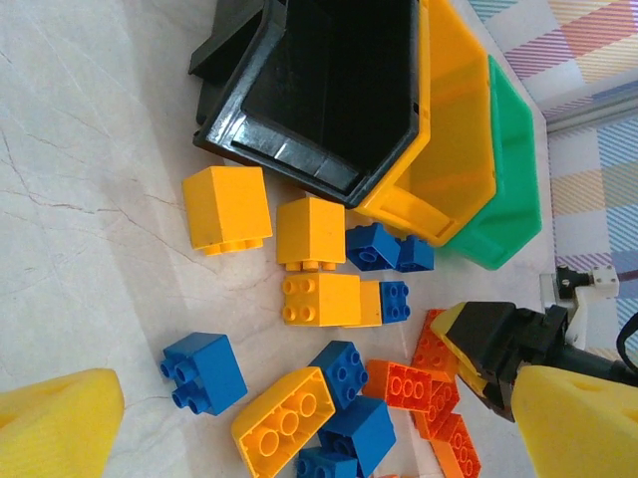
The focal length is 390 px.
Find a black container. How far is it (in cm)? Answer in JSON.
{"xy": [309, 99], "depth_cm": 29.0}
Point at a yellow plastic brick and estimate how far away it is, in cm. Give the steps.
Position in the image: (282, 418)
Opposite edges: (260, 395), (305, 443)
Apparent span = √((305 - 260)² + (443 - 395)²) = 66 px
Actual span ≈ 3.7 cm
Depth = focal length · actual span / apparent span = 390 · 3.7 / 66 = 21.9 cm
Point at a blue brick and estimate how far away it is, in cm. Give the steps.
Position in the image: (200, 362)
Opposite edges: (187, 336), (217, 414)
Apparent span = √((217 - 187)² + (414 - 336)²) = 84 px
Actual span ≈ 4.1 cm
Depth = focal length · actual span / apparent span = 390 · 4.1 / 84 = 19.0 cm
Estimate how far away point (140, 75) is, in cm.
20.3
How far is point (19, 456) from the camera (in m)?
0.063
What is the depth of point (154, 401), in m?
0.187
